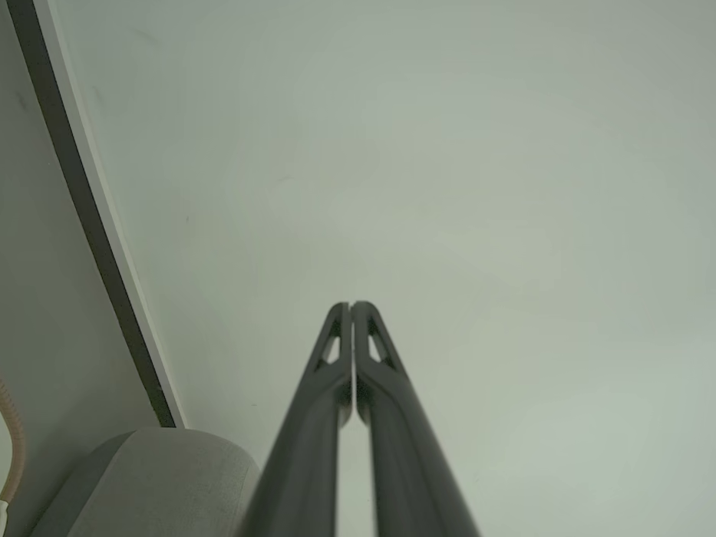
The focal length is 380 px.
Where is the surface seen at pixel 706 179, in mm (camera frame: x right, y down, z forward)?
(562, -144, 603)

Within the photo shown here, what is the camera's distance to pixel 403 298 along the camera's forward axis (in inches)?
28.47

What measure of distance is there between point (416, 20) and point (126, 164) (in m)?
0.49

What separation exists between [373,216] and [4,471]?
581mm

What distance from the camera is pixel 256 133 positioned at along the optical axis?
0.58 m

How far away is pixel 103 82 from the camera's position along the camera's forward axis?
0.54m

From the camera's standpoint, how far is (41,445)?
546 mm

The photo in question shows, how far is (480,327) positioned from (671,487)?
2.820 ft

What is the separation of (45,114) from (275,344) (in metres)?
0.56

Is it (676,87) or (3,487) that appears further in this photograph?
(676,87)

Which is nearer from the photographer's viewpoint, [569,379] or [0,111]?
[0,111]

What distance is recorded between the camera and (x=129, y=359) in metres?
0.79

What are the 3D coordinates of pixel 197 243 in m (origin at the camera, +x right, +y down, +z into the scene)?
(-0.290, -0.045, 0.667)

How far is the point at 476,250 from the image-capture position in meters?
0.67

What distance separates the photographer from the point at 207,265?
689 mm

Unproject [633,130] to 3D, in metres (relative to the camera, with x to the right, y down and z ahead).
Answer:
(0.417, -0.209, 0.573)

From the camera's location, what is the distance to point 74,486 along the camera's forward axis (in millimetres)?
569

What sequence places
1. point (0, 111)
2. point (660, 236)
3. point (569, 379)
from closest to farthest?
point (0, 111) → point (660, 236) → point (569, 379)

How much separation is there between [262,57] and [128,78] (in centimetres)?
20.6

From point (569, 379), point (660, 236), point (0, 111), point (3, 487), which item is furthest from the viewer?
point (569, 379)

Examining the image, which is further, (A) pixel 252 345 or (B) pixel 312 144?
(A) pixel 252 345

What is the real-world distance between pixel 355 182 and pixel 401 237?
12.7 centimetres

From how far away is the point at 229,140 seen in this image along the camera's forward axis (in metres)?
0.58
